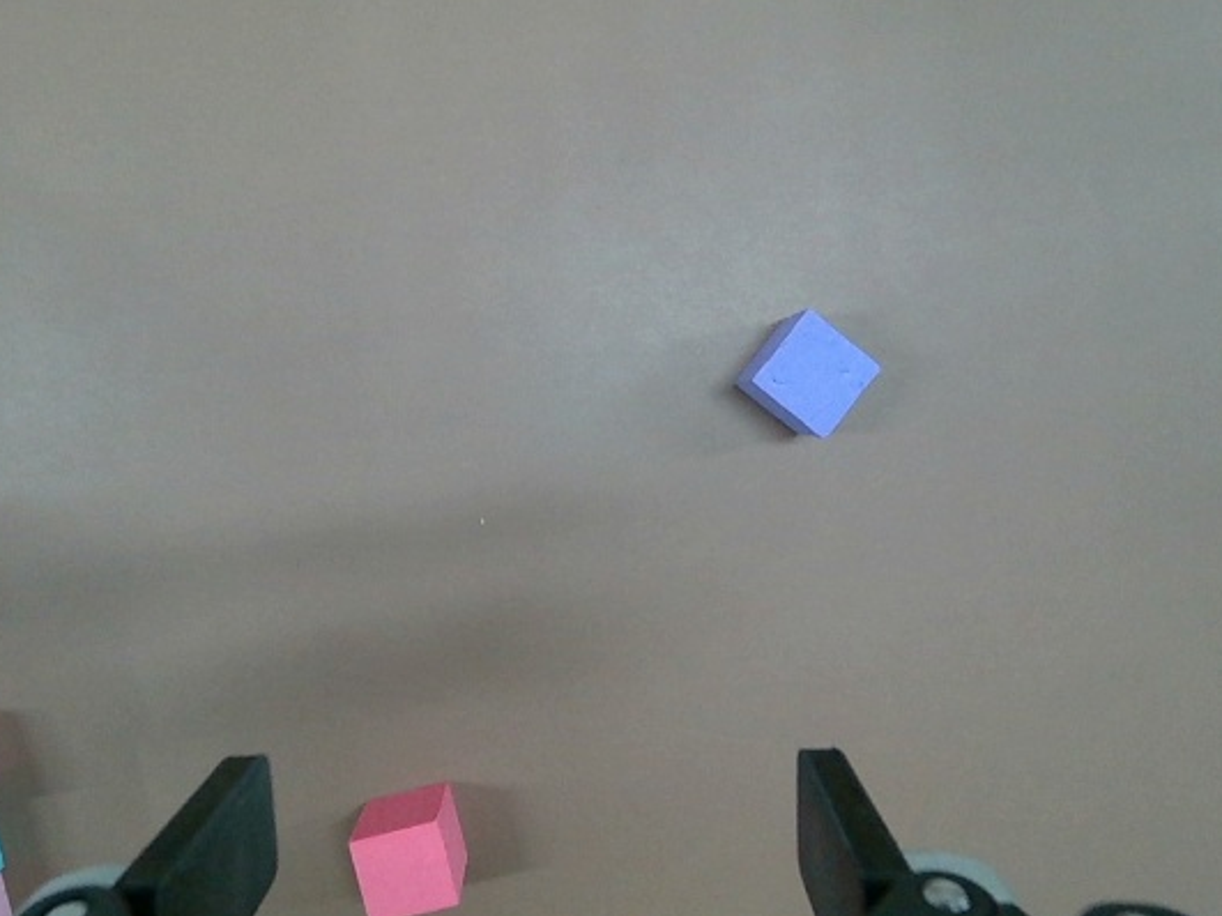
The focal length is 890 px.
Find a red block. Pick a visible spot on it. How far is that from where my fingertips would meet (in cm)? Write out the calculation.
Where the fingertips would meet: pixel (537, 763), depth ≈ 16.4 cm
Red block: pixel (408, 852), depth ≈ 57.5 cm
Forward = object depth - fingertip depth = 57.5 - 16.4 = 41.1 cm
Right of the fingertips ≈ -11.1 cm
Down from the fingertips ≈ 20.9 cm
Total distance = √(forward² + right² + down²) = √(41.1² + (-11.1)² + 20.9²) = 47.4 cm
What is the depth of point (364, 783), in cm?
63.1
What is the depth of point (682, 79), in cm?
60.8
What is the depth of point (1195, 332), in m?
0.623
